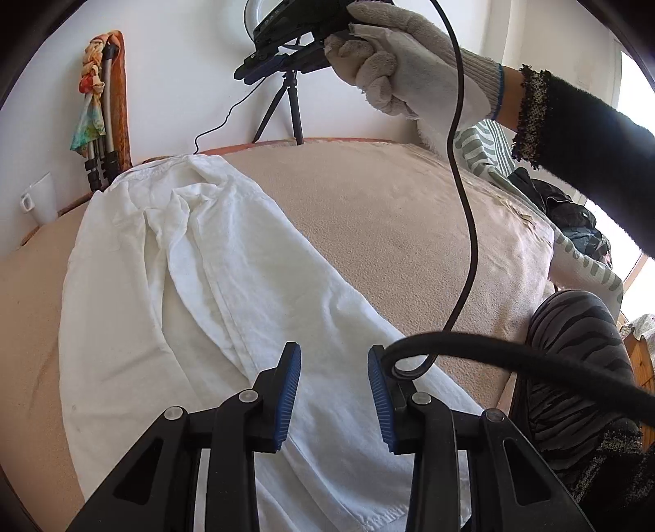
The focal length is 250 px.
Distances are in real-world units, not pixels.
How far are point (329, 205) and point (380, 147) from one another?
41.1 cm

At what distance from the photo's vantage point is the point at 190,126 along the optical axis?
40.1 cm

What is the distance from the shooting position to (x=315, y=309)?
0.172 metres

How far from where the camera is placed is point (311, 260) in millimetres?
207

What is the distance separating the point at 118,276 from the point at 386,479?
230mm

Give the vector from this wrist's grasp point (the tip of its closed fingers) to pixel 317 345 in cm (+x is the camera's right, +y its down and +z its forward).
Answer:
(-0.8, 0.5, 2.3)

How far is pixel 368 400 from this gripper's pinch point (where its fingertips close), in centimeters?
4.0

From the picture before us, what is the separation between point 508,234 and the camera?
1.097ft

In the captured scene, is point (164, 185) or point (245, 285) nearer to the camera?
point (245, 285)

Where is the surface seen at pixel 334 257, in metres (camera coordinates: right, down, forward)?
(0.004, -0.021, 0.220)

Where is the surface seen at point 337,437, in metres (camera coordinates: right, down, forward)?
(0.004, 0.082, 0.114)

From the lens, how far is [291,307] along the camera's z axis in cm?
17.1

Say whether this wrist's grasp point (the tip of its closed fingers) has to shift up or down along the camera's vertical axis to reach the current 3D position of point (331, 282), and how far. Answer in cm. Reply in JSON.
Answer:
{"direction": "up", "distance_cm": 3.4}

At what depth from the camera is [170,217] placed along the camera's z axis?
19.3cm

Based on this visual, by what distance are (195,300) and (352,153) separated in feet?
1.491

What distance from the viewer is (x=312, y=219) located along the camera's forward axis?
0.262 meters

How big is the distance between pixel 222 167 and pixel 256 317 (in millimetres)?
296

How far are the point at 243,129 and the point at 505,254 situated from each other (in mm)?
587

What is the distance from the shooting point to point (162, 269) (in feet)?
0.538

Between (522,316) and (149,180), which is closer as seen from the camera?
(522,316)

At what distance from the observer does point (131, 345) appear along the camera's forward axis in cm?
11.1

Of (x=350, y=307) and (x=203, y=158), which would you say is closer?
(x=350, y=307)

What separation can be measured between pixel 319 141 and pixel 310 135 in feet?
0.305

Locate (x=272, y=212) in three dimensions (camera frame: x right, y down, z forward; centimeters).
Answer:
(-5.9, -7.1, 24.7)

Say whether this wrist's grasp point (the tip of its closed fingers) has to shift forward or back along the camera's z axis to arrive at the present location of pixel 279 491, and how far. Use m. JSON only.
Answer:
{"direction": "back", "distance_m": 0.042}

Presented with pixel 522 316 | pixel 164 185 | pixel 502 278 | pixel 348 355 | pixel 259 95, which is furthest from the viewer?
pixel 259 95

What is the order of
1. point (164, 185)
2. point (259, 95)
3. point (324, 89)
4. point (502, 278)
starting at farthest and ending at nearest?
point (324, 89) → point (259, 95) → point (164, 185) → point (502, 278)
